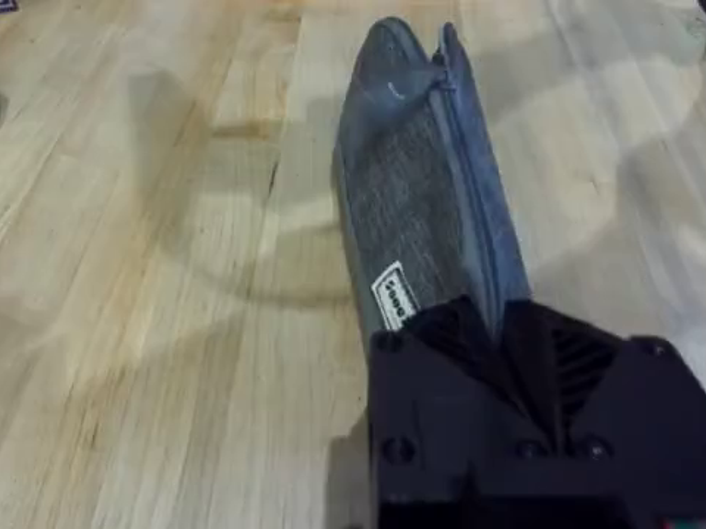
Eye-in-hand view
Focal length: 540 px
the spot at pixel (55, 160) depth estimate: 329 mm.
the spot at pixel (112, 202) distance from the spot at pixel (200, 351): 116 mm.
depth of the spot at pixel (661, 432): 105 mm.
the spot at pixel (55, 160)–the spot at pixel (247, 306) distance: 161 mm.
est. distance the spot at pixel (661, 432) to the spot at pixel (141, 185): 297 mm.
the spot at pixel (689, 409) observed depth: 112 mm.
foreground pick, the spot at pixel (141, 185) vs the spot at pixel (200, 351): The spot at pixel (200, 351).
